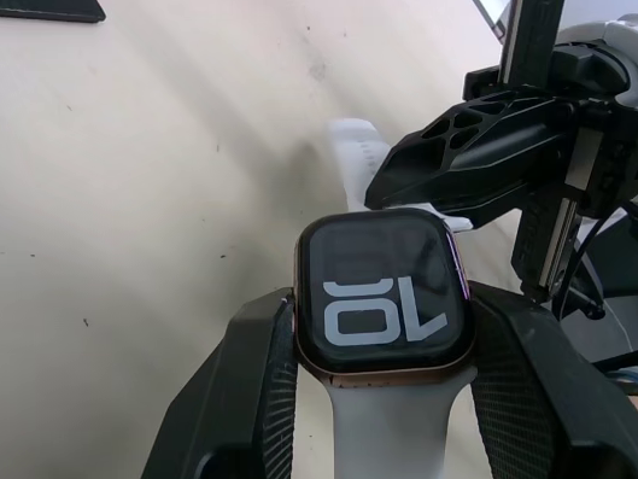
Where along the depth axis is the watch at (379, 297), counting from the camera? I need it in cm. Approximately 8.9 cm
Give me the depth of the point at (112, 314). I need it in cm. Approximately 12.6 cm
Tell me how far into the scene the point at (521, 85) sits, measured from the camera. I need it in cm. Approximately 14.3 cm
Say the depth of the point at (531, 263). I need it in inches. Approximately 6.7 in
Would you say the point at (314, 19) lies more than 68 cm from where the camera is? No
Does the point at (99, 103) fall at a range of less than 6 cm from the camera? No
